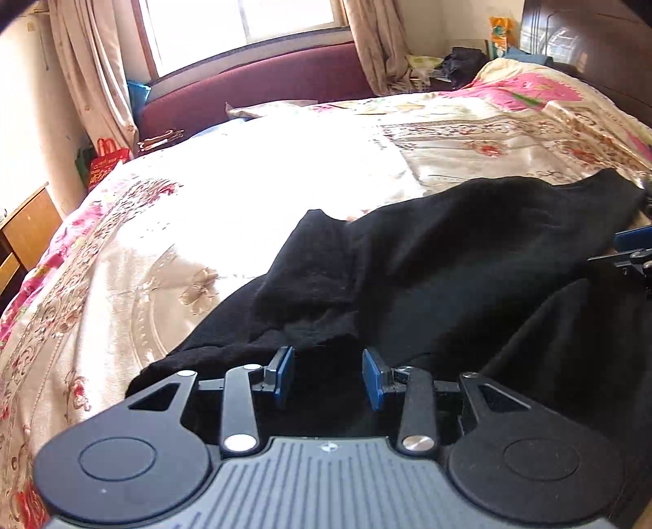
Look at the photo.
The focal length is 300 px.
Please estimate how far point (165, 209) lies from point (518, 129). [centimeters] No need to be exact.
78 centimeters or so.
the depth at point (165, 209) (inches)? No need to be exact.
I'd say 18 inches.
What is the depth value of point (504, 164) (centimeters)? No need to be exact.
Looks like 46 centimeters.
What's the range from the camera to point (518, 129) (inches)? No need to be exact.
22 inches.
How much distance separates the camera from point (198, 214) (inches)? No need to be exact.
The depth is 17 inches.
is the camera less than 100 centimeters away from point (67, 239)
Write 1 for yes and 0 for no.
1
